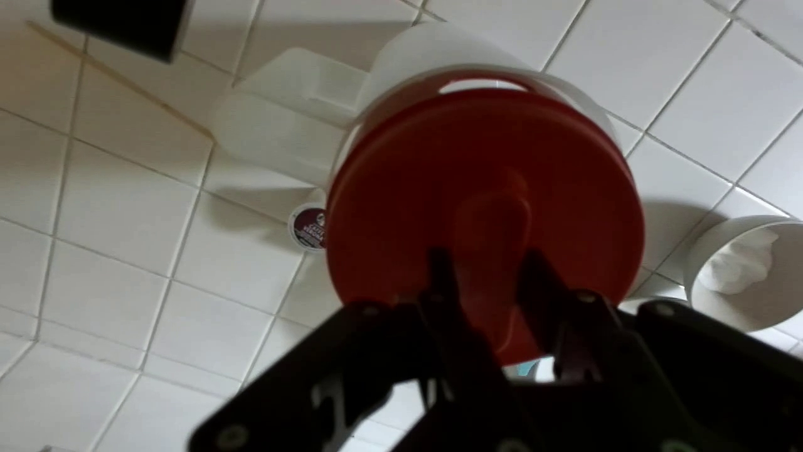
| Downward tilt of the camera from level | 61 degrees |
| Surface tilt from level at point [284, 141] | 5 degrees |
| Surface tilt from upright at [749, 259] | 84 degrees |
